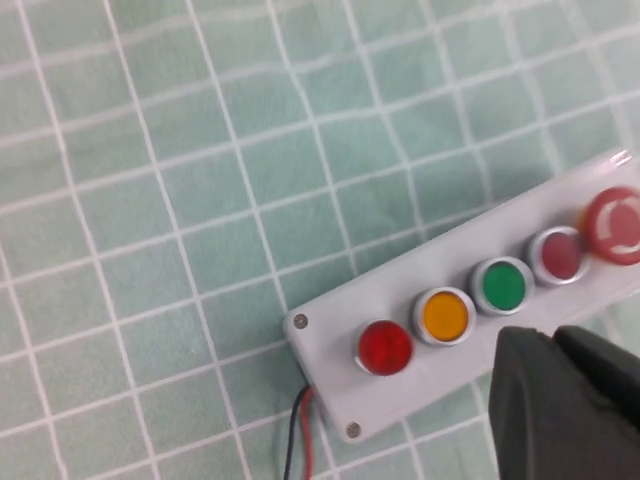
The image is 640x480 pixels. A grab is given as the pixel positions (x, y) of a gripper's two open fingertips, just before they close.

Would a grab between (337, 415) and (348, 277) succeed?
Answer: No

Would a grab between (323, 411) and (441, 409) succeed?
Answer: No

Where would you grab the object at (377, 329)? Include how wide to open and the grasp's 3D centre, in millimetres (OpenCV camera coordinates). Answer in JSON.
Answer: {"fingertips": [[361, 394], [394, 299]], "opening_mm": 48, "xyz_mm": [31, 48, 292]}

